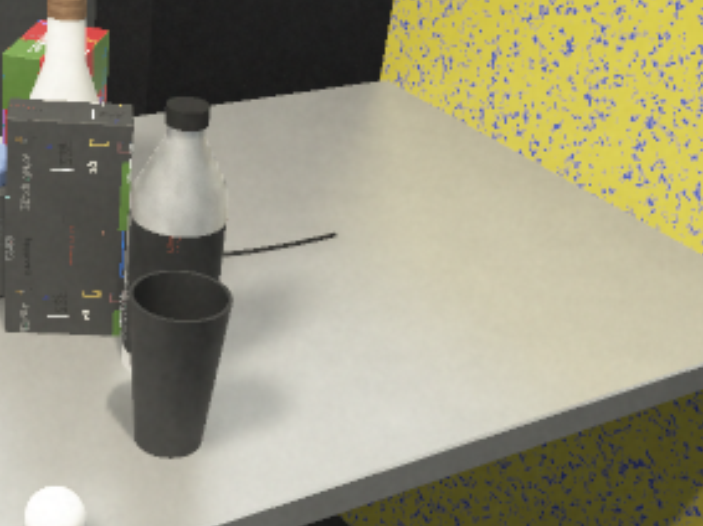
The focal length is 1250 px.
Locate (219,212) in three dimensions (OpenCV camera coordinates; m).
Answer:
(-0.090, -0.035, 0.858)

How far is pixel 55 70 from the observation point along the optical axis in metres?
0.94

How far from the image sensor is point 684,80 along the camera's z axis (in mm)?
1214

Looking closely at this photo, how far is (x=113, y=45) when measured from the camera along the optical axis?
6.553ft

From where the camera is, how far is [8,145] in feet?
2.82

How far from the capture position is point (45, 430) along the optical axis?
0.83 metres

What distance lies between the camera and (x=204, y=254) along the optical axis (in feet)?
2.83

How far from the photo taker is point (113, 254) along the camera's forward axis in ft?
3.00

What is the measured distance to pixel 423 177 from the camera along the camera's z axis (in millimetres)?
1303

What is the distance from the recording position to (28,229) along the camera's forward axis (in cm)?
89.4
